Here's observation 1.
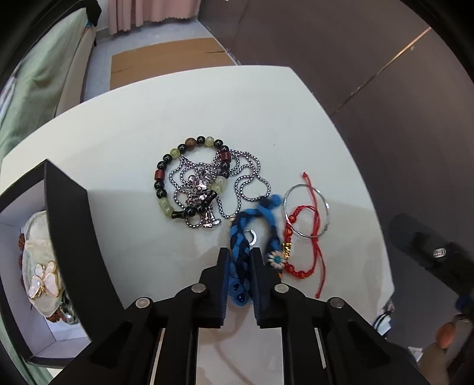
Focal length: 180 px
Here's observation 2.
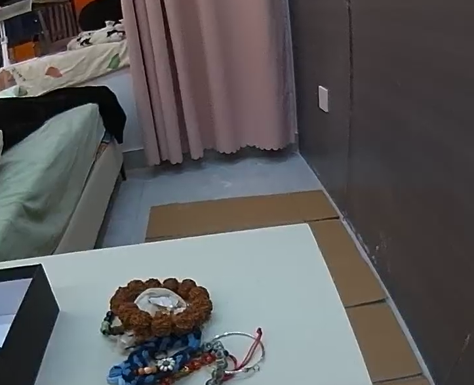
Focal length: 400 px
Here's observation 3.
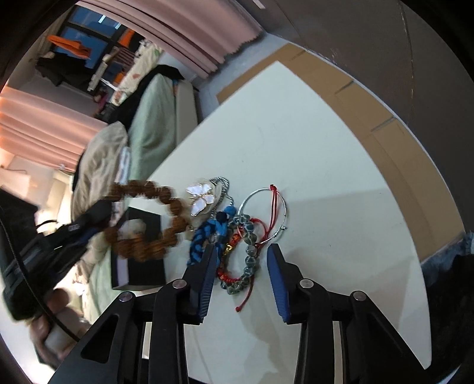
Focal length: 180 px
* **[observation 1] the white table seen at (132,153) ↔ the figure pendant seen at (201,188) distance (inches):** 3
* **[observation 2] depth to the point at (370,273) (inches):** 44
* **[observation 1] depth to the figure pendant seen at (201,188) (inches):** 5
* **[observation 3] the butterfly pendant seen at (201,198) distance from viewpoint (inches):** 7
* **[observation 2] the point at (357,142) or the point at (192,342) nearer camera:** point at (192,342)
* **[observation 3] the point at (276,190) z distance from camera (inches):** 6
